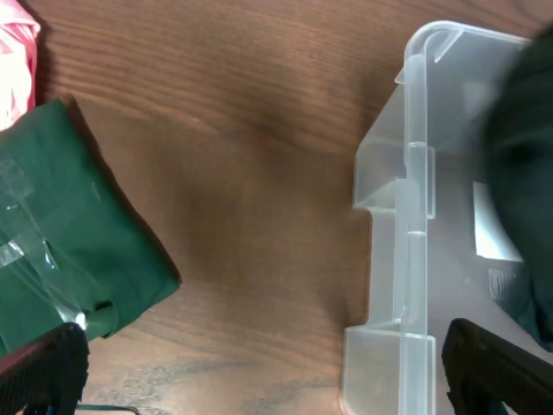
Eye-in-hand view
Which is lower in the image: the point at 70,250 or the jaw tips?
The jaw tips
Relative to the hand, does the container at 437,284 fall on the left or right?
right
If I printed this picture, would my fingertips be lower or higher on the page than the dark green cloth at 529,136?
Lower
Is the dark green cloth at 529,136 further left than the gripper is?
No
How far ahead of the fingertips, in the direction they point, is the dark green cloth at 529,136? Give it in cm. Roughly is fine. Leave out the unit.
14
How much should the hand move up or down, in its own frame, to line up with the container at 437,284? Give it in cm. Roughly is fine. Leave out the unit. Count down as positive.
13
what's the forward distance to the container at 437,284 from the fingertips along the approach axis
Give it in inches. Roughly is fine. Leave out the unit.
7
